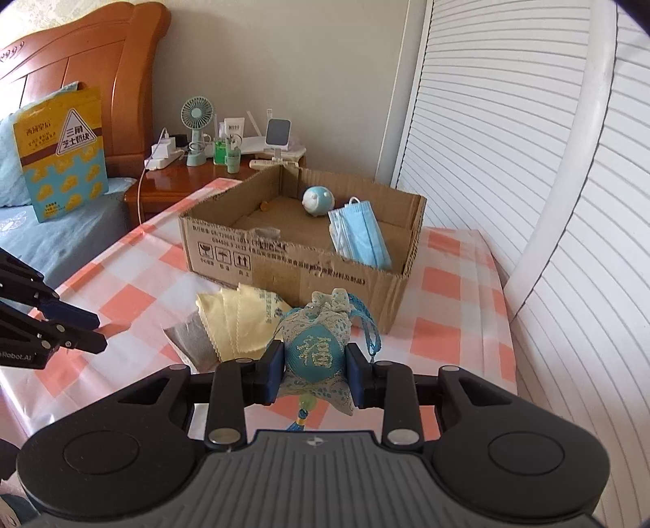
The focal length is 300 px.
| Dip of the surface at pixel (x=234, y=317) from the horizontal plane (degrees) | 13 |
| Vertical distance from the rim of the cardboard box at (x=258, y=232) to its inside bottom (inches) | 2.5 |
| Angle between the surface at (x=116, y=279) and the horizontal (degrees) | 0 |
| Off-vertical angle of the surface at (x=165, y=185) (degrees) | 87 |
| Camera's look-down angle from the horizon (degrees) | 36 |
